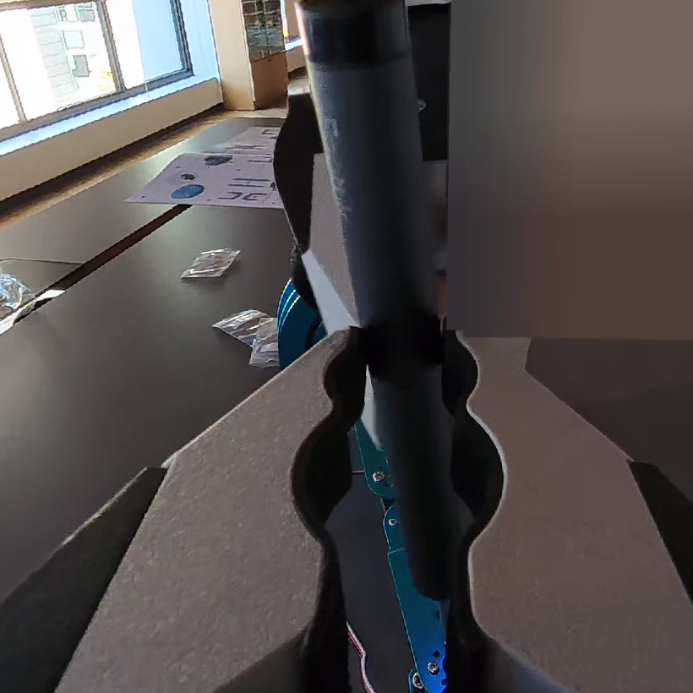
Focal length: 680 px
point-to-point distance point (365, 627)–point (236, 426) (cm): 22.6
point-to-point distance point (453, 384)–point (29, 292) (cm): 60.4
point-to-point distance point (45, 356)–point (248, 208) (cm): 35.9
